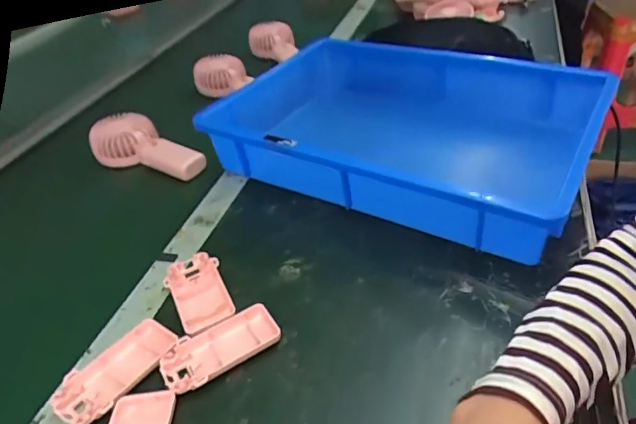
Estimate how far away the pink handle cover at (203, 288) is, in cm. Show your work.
Endpoints: (175, 262), (205, 329)
Real size ≈ 7.1 cm
Apparent size = √((205 − 175)² + (329 − 262)²) = 73 px
Focal length ≈ 470 px
Depth = focal length × real size ÷ apparent size = 470 × 7.1 ÷ 73 = 45.7 cm
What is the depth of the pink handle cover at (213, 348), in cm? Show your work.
Endpoints: (163, 378), (271, 315)
Real size ≈ 10.7 cm
Apparent size = √((271 − 163)² + (378 − 315)²) = 125 px
Depth = focal length × real size ÷ apparent size = 470 × 10.7 ÷ 125 = 40.2 cm
